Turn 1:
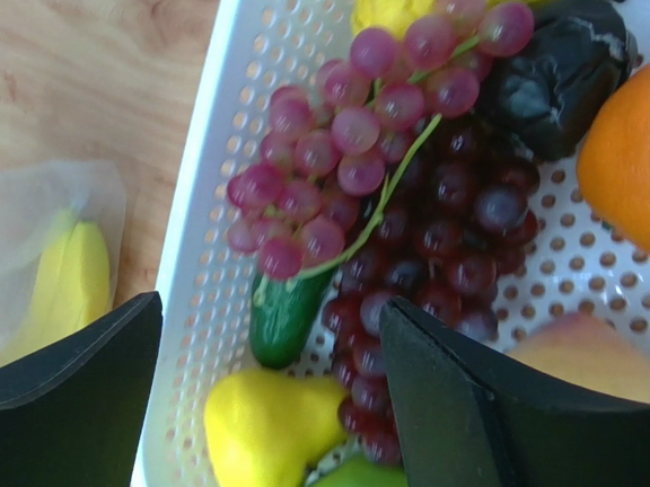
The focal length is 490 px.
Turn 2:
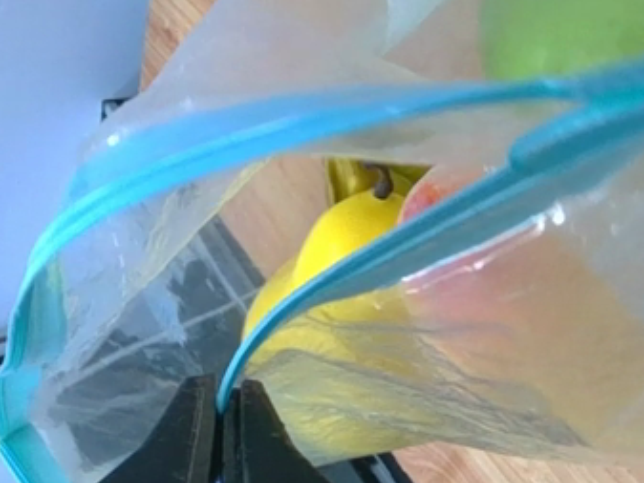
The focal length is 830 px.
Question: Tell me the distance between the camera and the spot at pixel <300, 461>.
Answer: 97 mm

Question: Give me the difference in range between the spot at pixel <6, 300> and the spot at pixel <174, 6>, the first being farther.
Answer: 260 mm

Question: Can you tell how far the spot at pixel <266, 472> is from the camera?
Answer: 92 mm

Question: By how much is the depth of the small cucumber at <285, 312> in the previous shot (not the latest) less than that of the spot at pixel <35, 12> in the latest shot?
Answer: 409 mm

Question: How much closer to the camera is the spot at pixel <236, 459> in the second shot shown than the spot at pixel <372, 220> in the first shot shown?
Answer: 106 mm

